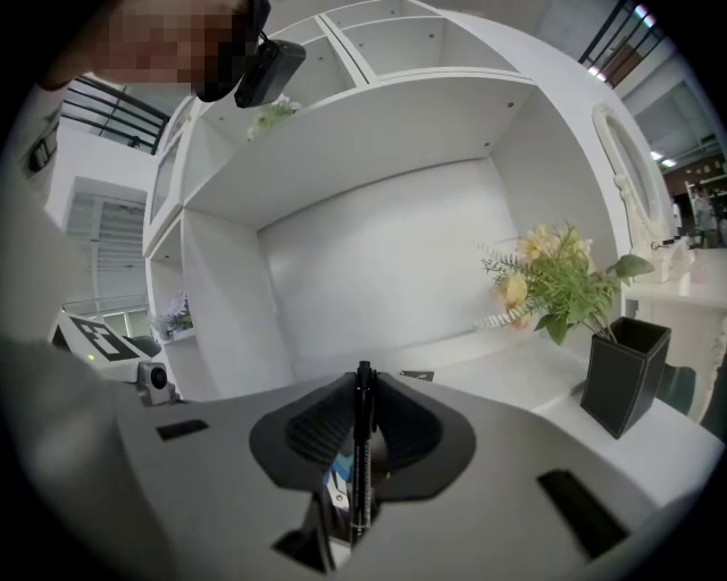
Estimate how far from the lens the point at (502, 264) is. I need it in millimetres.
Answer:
roughly 179mm
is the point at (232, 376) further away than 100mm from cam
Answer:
yes
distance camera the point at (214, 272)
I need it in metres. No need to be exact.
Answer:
roughly 0.30m
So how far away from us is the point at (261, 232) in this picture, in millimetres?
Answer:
roughly 477mm
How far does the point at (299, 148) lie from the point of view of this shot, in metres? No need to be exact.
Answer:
roughly 0.23m
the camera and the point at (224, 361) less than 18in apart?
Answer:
yes
